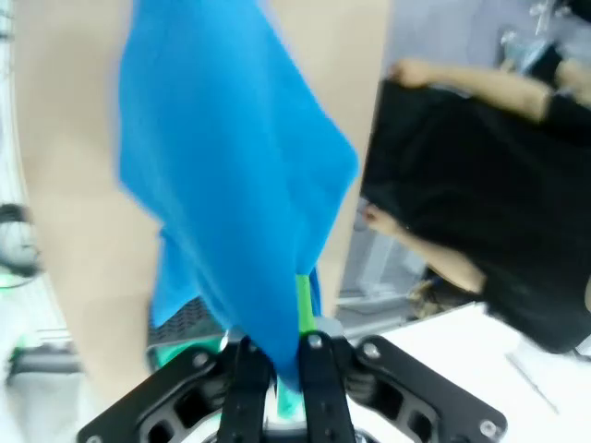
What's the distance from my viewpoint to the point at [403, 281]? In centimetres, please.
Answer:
Close to 213.5 cm.
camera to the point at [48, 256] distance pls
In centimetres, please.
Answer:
The depth is 46.7 cm.
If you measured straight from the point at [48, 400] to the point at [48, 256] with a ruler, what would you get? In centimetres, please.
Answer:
167.4 cm
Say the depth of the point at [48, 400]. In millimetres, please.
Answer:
1393 mm or so.
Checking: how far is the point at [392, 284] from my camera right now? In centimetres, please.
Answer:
It's 213.5 cm away.
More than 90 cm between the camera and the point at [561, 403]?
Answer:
Yes
